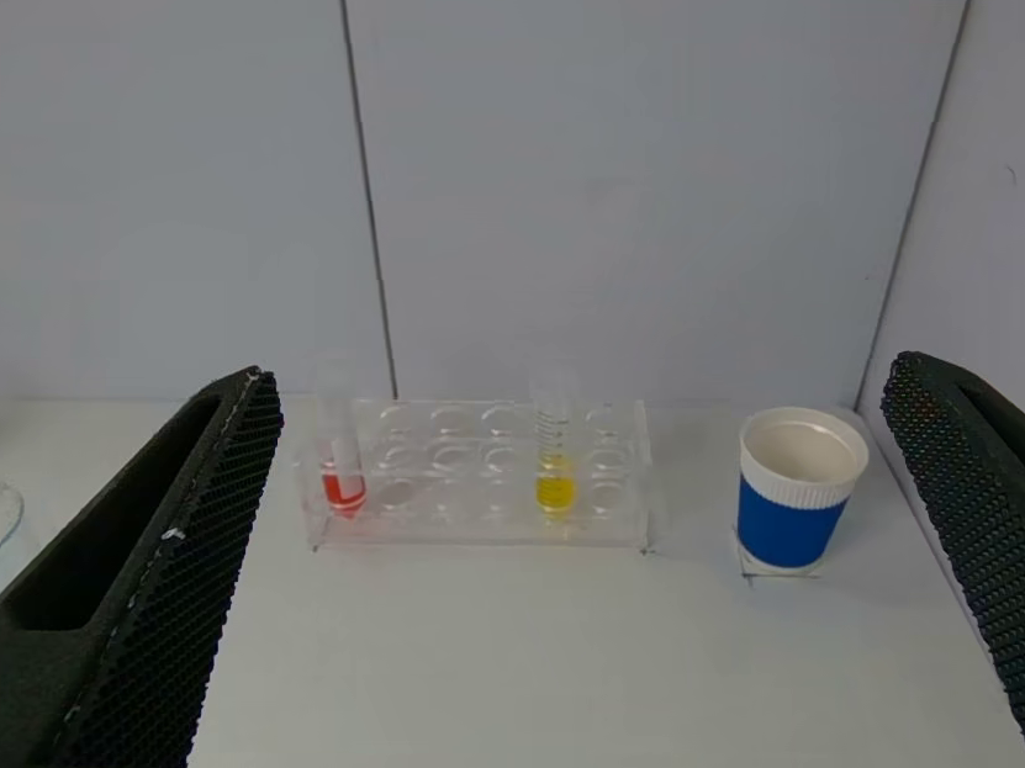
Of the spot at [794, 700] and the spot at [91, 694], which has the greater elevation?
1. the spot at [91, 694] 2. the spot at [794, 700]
1
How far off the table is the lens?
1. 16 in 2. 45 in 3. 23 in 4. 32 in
1
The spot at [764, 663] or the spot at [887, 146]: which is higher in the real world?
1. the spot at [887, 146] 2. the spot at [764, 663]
1
